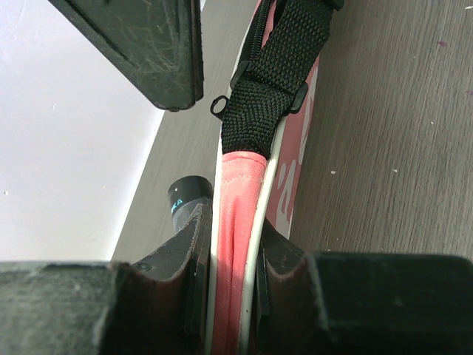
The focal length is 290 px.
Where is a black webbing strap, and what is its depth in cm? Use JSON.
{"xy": [264, 92], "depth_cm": 9.9}
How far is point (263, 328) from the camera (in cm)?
7.6
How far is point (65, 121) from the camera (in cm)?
61.4
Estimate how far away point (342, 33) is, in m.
0.36
